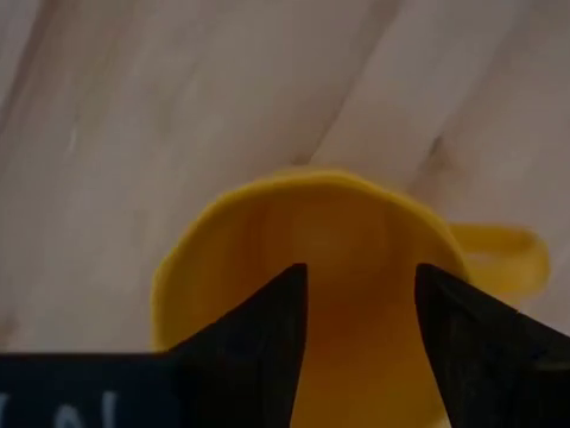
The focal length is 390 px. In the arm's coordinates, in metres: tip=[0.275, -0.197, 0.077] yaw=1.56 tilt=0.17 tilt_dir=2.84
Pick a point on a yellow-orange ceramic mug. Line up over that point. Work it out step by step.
Yellow-orange ceramic mug: pixel (318, 219)
Going straight down, the gripper lands at: (347, 230)
Gap right in the image ≈ -0.014 m
Gap up in the image ≈ 0.006 m
Image right, in the arm's axes = (cos(yaw), sin(yaw)) = (cos(1.56), sin(1.56)) = (0.011, 1.000)
Image up, in the arm's axes = (-sin(yaw), cos(yaw)) = (-1.000, 0.011)
Move = gap right · image right + gap up · image up = -0.014 · (0.011, 1.000) + 0.006 · (-1.000, 0.011) = (-0.006, -0.014) m
New position = tip + move = (0.275, -0.197) + (-0.006, -0.014) = (0.269, -0.211) m
Length of the move = √((-0.006)² + (-0.014)²) = 0.015 m
Lined up already (within 0.02 m)? 0.015 < 0.02, so yes
